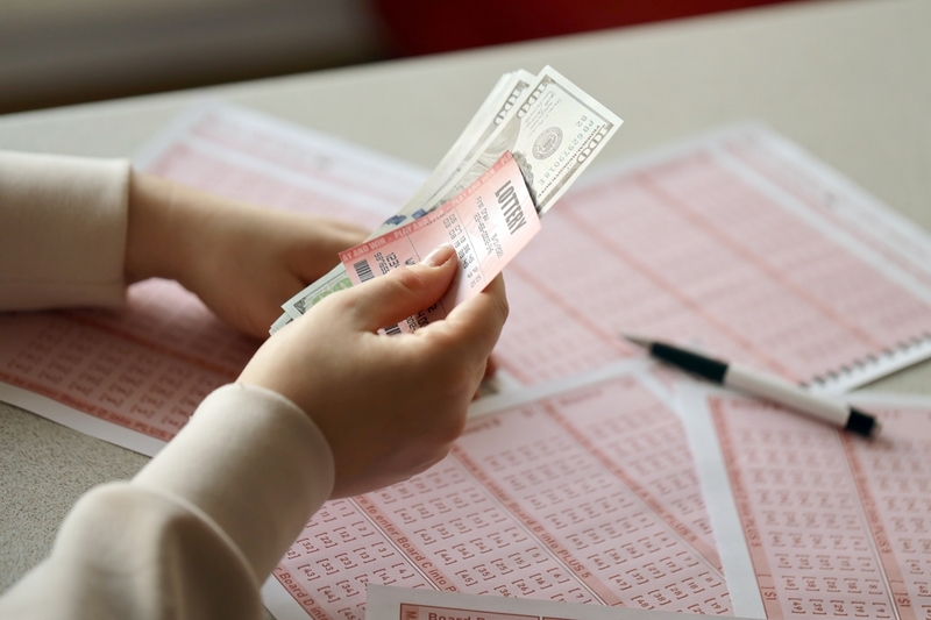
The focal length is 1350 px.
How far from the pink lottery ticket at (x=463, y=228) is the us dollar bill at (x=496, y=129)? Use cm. About 4.8 centimeters.
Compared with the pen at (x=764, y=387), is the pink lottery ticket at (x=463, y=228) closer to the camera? Yes.
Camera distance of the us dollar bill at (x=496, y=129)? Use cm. About 54.9 centimeters.
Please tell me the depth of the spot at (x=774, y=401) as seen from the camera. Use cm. About 62.6 centimeters.
